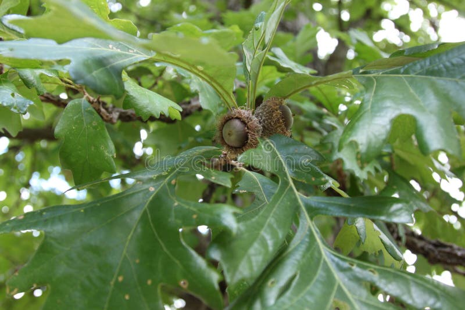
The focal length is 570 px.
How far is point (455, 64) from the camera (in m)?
0.312
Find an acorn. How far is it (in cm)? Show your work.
Pixel: (238, 132)
Edge pixels: (228, 152), (249, 110)
Size in the image = √((249 − 228)² + (152 − 110)²) = 47 px
Actual size ≈ 3.1 cm
Distance = focal length × actual size / size in the image = 570 × 3.1 / 47 = 37.6 cm
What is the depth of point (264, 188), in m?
0.355
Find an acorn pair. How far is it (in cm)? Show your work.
Pixel: (253, 125)
Edge pixels: (217, 140), (290, 110)
Size in the image = √((290 − 217)² + (140 − 110)²) = 79 px
Actual size ≈ 5.2 cm
Distance = focal length × actual size / size in the image = 570 × 5.2 / 79 = 37.5 cm
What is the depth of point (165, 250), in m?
0.291
